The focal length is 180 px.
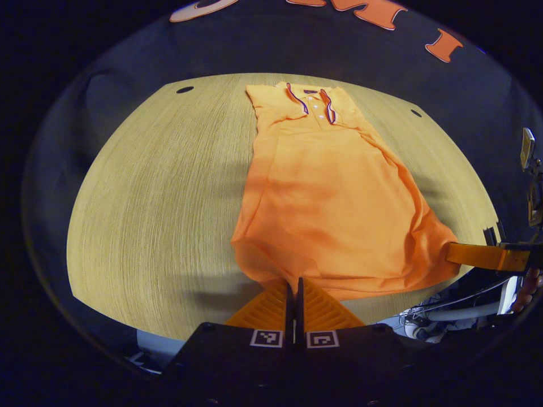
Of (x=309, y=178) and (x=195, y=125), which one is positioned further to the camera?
(x=195, y=125)

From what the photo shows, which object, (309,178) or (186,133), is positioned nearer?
(309,178)

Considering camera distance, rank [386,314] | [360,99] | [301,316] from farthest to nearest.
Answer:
[360,99] → [386,314] → [301,316]

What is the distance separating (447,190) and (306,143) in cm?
33.7

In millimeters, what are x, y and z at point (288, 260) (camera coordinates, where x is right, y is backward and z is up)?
(16, -178, -67)

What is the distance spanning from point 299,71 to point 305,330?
30.31 inches

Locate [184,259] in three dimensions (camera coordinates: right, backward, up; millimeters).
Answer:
(-104, -186, -72)

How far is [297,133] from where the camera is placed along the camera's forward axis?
288mm

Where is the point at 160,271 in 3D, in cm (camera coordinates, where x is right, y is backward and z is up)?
(-13.8, -17.5, -9.1)

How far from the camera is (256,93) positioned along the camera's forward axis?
0.369 m

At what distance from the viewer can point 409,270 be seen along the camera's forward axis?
17.1 centimetres

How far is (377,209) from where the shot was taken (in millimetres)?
216

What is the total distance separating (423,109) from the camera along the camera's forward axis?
1.774ft

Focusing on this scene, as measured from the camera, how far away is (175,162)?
256 mm

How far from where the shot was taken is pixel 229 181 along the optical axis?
24.1 cm

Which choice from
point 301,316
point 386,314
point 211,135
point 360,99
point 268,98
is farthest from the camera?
point 360,99

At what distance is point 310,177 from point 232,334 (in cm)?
21.9

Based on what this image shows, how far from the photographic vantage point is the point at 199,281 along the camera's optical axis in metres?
0.174

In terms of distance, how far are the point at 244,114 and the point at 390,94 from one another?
2.291 feet

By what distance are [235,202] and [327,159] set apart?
6.01 inches

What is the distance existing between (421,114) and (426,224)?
0.691 m

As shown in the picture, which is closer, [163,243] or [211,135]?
[163,243]

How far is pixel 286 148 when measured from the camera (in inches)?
10.49
